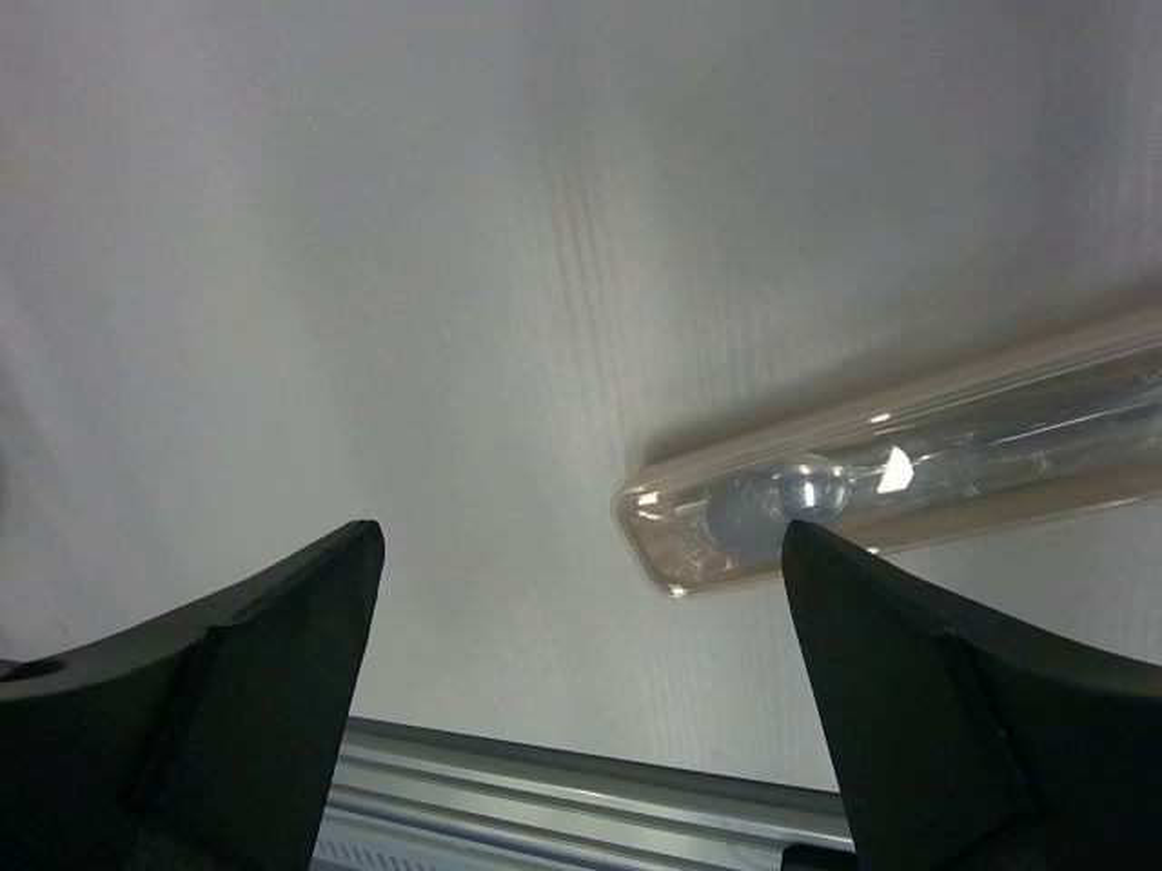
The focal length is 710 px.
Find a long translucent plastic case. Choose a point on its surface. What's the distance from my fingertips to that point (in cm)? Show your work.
Where the fingertips would meet: pixel (579, 536), depth ≈ 14.9 cm
Long translucent plastic case: pixel (1046, 430), depth ≈ 20.2 cm
Ahead = object depth - fingertip depth = 20.2 - 14.9 = 5.3 cm
Right of the fingertips ≈ 13.3 cm
Down from the fingertips ≈ -2.3 cm
Straight-line distance = √(ahead² + right² + down²) = √(5.3² + 13.3² + (-2.3)²) = 14.5 cm
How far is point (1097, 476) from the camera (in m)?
0.203
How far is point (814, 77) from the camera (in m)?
0.192
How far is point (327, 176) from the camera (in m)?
0.259
